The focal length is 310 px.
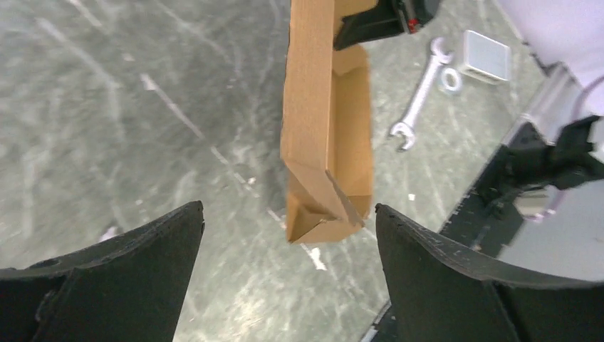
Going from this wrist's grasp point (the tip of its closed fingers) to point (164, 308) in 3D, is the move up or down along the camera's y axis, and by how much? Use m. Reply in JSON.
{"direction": "down", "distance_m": 0.030}

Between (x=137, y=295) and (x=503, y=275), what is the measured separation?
3.80 inches

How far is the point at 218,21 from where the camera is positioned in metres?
0.393

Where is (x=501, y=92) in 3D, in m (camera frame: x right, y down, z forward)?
(0.372, -0.150, 0.565)

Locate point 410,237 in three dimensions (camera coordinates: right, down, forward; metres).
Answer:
(0.036, 0.021, 0.102)

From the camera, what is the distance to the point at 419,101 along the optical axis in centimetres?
48.9

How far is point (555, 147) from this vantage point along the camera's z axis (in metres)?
0.455

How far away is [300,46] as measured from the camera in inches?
7.37

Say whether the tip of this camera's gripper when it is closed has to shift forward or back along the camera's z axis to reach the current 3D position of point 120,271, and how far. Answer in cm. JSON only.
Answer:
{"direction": "back", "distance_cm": 6.8}

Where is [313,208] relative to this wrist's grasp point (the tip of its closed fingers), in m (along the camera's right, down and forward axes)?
(0.019, 0.018, 0.162)

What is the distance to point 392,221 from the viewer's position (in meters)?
0.123

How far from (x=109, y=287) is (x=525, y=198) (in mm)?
636

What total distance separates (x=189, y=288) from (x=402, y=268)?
0.989ft

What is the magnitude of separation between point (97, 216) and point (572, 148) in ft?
2.000

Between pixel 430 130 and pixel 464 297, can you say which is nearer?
pixel 464 297

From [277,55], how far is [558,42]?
602mm

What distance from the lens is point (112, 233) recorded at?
32.2cm

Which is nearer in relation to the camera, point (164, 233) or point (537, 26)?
point (164, 233)

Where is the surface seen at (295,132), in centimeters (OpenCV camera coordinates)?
(-0.3, -2.3, 17.5)

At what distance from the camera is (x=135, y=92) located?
0.349 m

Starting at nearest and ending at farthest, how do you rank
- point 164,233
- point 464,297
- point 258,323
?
1. point 464,297
2. point 164,233
3. point 258,323

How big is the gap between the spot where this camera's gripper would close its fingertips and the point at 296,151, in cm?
3.9

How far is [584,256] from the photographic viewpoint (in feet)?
1.941

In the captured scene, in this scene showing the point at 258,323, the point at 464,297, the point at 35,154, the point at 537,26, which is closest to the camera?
the point at 464,297

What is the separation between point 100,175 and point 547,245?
71.8 cm

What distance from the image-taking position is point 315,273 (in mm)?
398

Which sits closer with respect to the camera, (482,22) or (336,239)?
(336,239)
